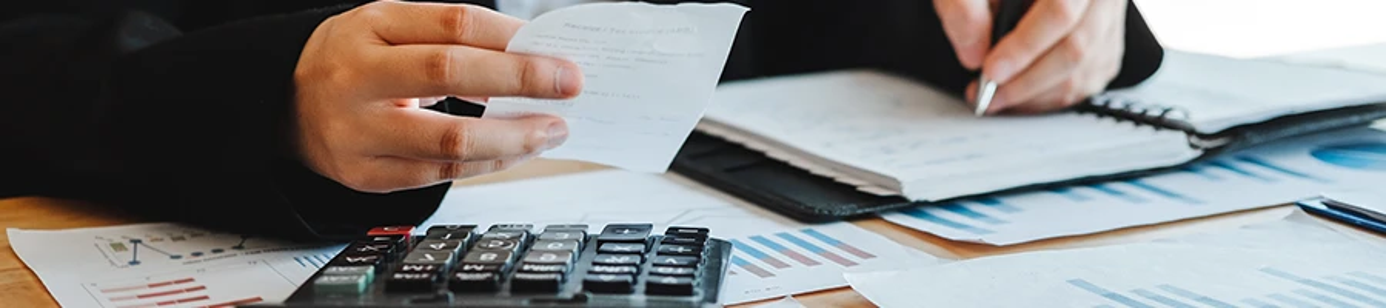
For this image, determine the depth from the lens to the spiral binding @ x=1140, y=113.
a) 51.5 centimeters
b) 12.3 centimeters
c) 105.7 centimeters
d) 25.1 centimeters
c

